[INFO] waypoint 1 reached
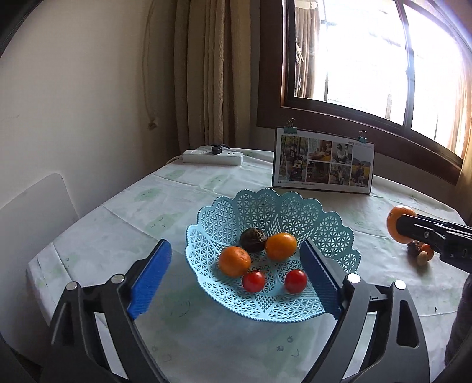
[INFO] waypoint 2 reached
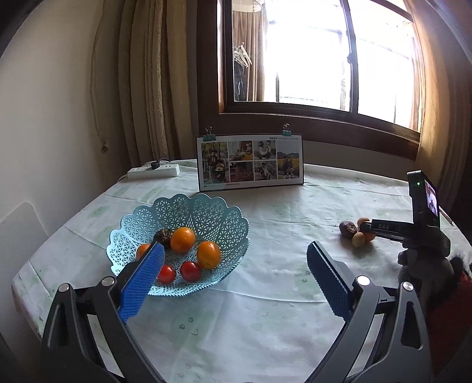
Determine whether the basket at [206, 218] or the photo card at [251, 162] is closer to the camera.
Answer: basket
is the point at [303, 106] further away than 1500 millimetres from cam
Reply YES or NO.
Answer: NO
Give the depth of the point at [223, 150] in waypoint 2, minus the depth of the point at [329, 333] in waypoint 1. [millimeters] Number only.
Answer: 324
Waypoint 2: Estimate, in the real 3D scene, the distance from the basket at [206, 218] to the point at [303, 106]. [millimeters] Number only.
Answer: 846
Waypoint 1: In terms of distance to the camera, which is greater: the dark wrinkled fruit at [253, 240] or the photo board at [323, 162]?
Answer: photo board
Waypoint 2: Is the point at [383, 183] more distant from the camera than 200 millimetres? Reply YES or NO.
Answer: YES
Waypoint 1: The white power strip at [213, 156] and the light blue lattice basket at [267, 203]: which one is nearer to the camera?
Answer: light blue lattice basket
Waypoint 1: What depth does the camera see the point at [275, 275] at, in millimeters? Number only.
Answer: 214
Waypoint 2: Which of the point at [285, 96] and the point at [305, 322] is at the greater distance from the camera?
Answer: point at [285, 96]
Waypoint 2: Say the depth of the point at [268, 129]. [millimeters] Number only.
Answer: 842
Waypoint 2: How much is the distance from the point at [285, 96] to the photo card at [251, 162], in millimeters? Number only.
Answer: 720
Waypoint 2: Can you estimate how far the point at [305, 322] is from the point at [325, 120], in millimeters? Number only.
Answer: 849
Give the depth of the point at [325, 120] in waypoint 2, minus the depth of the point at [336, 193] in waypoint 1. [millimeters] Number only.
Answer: 330
